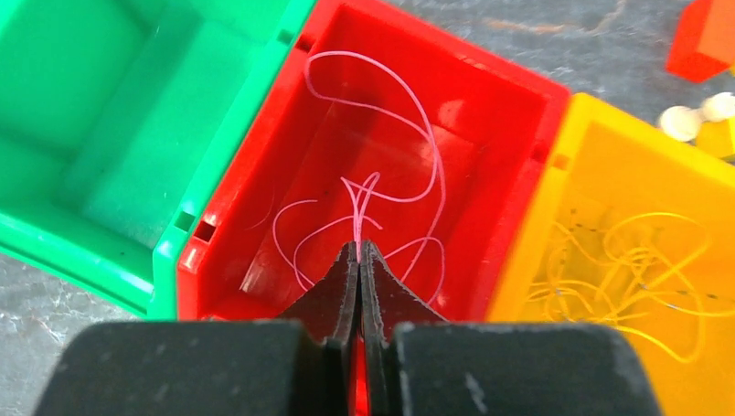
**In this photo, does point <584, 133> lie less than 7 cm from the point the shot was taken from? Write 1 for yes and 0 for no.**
0

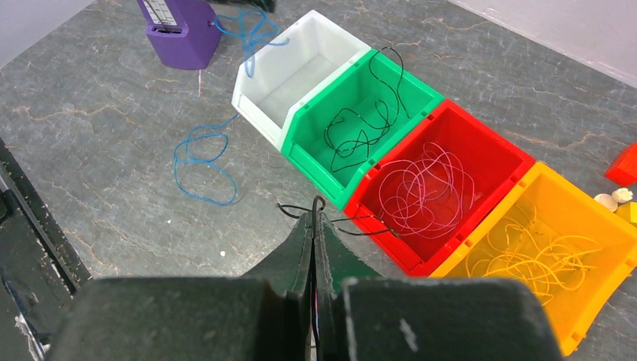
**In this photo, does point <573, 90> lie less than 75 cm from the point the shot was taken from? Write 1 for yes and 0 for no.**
1

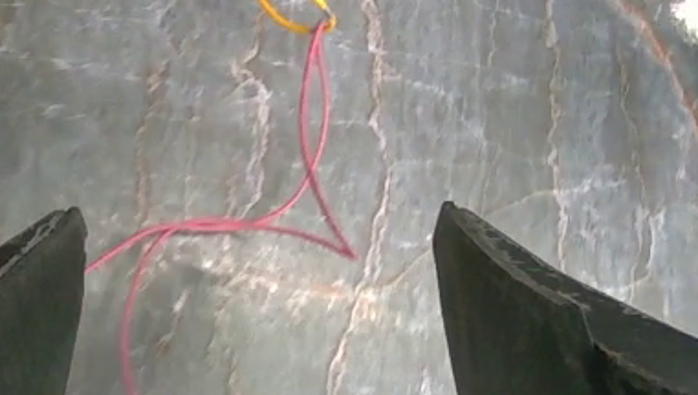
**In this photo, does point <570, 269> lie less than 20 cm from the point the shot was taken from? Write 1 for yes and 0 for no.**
0

